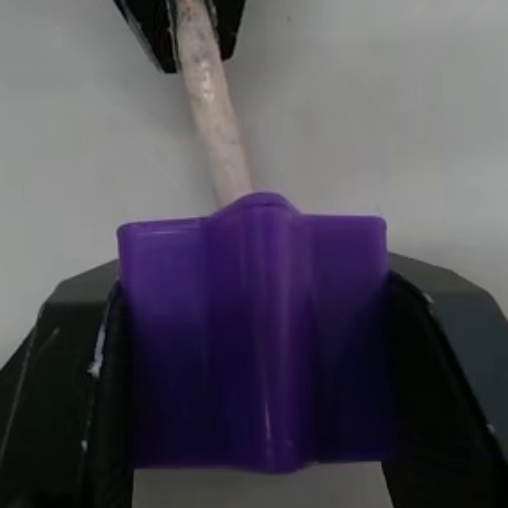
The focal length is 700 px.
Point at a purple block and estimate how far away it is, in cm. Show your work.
Pixel: (254, 337)
Edges: (248, 197), (270, 473)
Apparent size = √((270 − 248)² + (473 − 197)²) = 277 px
Physical size ≈ 2.9 cm
Depth = focal length × physical size / apparent size = 700 × 2.9 / 277 = 7.3 cm
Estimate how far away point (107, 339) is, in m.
0.071
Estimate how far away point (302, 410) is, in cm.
7.4
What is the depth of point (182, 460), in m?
0.077
